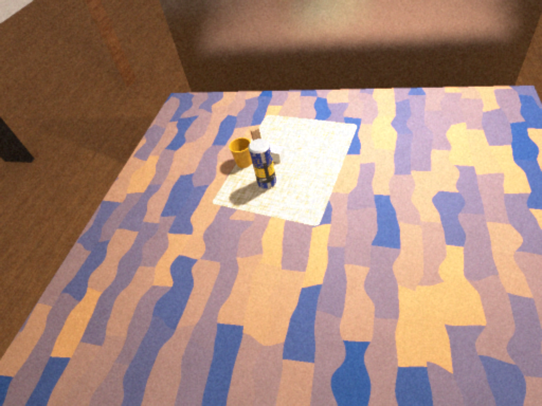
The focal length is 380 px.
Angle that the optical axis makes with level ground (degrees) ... 48°
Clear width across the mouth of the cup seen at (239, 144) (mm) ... 56mm
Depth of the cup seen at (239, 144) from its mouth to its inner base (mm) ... 61mm
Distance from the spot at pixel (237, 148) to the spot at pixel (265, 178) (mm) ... 162mm
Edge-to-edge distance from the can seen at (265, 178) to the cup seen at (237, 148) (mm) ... 56mm
